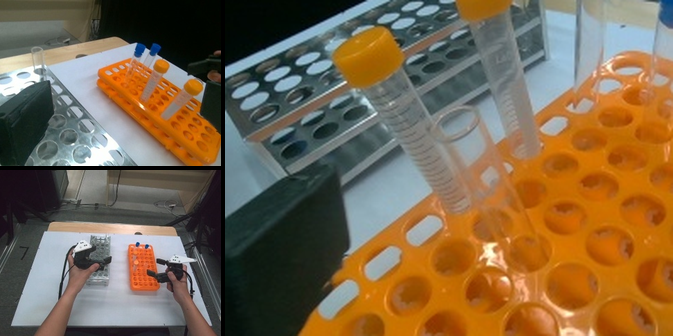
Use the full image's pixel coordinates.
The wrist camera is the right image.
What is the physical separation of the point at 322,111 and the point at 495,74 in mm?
168

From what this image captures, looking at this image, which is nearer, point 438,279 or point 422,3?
point 438,279

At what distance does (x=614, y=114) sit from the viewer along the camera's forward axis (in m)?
0.19

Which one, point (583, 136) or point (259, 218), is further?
point (583, 136)

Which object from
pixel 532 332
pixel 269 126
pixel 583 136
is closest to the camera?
pixel 532 332

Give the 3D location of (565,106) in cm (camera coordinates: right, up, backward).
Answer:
(6.7, 3.5, -20.5)

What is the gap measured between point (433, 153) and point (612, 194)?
0.08 m

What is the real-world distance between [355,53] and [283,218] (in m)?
0.07

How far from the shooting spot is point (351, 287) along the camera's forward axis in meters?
0.17

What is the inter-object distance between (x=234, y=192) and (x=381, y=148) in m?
0.13

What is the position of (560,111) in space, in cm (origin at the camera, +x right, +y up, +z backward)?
(6.3, 3.2, -20.2)

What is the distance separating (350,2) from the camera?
2.251ft

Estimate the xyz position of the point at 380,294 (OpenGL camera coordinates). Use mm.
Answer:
(-27, -51, -151)

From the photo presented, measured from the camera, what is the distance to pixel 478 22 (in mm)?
142

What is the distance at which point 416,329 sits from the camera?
0.14 m

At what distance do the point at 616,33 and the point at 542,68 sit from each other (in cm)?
8.7

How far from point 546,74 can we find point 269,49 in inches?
15.82

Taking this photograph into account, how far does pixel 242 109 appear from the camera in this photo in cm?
25.1

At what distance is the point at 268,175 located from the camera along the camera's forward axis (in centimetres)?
32.5

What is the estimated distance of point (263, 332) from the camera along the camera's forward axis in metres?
0.07

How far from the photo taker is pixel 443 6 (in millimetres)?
293

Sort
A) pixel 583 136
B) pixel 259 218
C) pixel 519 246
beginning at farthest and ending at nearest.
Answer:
pixel 583 136, pixel 519 246, pixel 259 218
